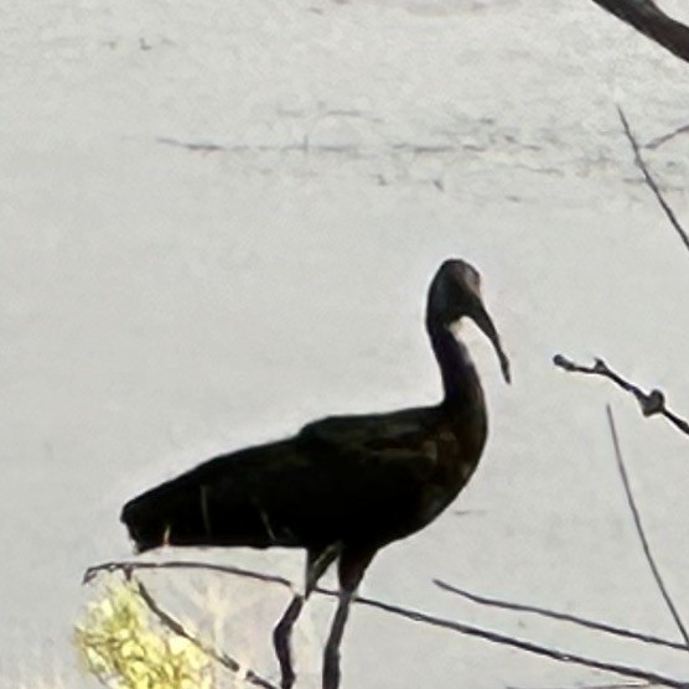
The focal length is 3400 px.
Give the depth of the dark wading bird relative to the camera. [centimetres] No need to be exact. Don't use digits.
three hundred thirty-seven centimetres
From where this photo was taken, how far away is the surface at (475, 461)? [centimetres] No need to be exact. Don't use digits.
three hundred thirty-nine centimetres
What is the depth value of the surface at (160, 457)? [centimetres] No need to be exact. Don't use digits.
three hundred thirty-eight centimetres
